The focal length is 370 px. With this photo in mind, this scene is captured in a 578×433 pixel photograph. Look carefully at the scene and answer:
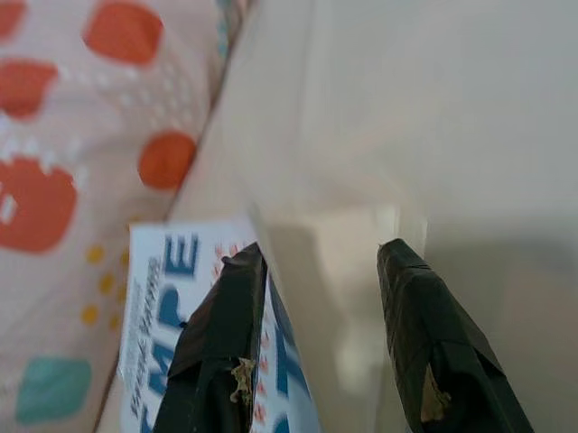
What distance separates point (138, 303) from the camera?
0.253 m

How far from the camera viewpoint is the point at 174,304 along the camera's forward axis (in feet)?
0.684

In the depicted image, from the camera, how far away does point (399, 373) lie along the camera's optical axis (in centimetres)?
8.2

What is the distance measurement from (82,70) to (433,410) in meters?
0.324

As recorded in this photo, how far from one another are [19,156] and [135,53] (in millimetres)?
121

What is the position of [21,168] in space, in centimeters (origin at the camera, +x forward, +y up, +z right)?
(26.4, 3.3, -19.3)

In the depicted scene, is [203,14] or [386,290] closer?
[386,290]

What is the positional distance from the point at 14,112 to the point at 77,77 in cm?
5.1

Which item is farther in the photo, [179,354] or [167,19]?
[167,19]

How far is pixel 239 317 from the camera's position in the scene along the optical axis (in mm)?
72

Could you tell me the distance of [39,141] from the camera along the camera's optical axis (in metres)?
0.270

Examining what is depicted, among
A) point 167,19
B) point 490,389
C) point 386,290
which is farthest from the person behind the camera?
point 167,19

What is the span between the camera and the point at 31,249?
265mm

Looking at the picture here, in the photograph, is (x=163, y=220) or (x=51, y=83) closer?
(x=51, y=83)

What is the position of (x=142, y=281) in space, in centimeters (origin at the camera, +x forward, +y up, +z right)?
(25.7, -4.8, -10.3)

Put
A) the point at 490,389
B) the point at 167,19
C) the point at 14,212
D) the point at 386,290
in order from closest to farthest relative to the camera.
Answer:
the point at 490,389
the point at 386,290
the point at 14,212
the point at 167,19

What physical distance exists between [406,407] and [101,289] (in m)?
0.287

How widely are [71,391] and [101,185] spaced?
6.56 inches

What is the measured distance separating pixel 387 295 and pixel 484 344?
0.026 m

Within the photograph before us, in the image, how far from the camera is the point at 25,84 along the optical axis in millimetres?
273

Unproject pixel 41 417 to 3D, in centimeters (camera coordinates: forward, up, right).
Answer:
(27.7, -15.4, -18.6)

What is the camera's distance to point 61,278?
27.9cm

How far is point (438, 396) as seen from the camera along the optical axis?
65mm
